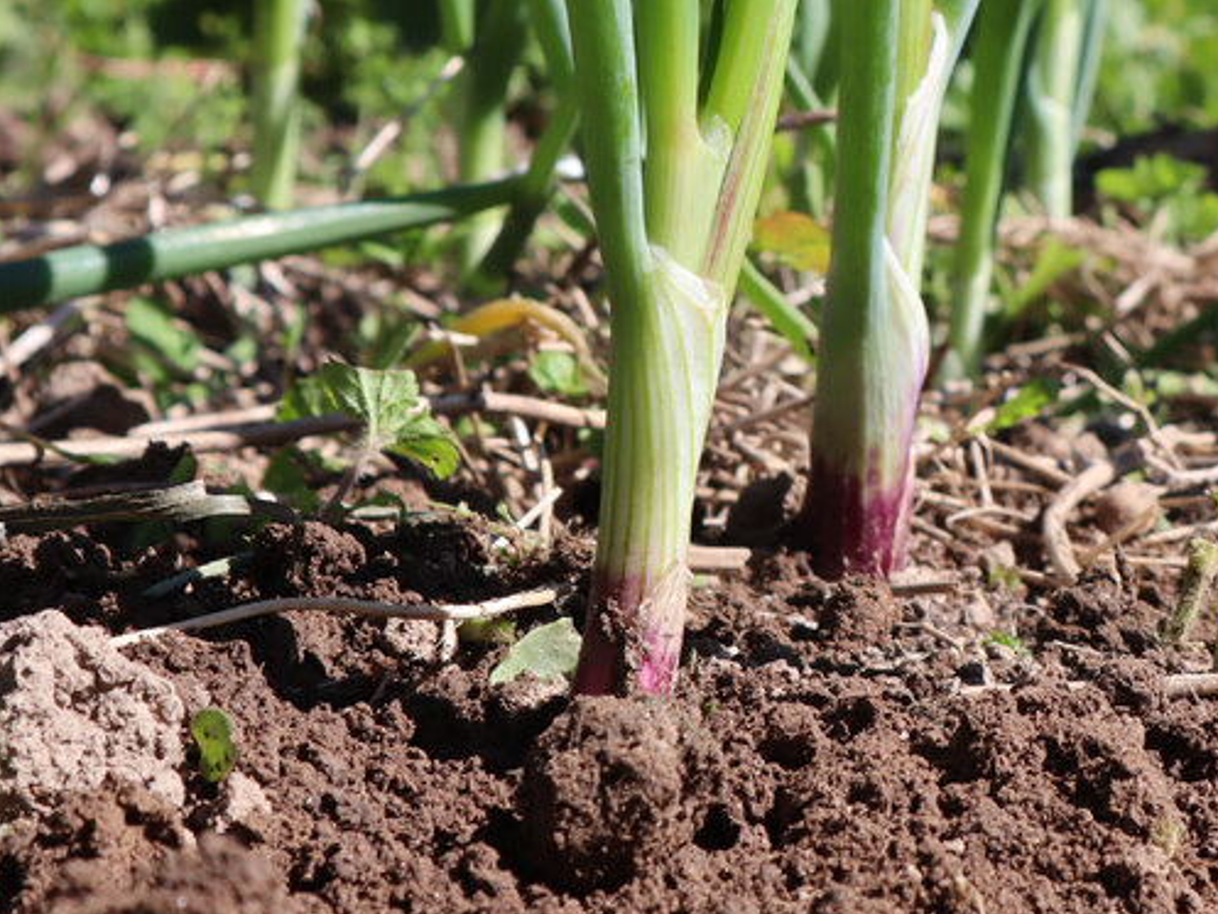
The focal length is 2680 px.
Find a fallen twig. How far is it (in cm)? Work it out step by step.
Position in the image: (351, 608)
Endpoints: (116, 638), (550, 596)
Span in pixels = sqrt((550 - 116)^2 + (638 - 596)^2) = 436 px
Physical span: about 6.5 cm
Distance from the camera = focal length * physical span / span in pixels = 2680 * 6.5 / 436 = 40.0 cm
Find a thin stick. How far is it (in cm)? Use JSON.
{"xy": [177, 437], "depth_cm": 49.1}
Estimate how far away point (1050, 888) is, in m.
0.366
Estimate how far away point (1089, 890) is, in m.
0.368
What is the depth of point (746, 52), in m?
0.381
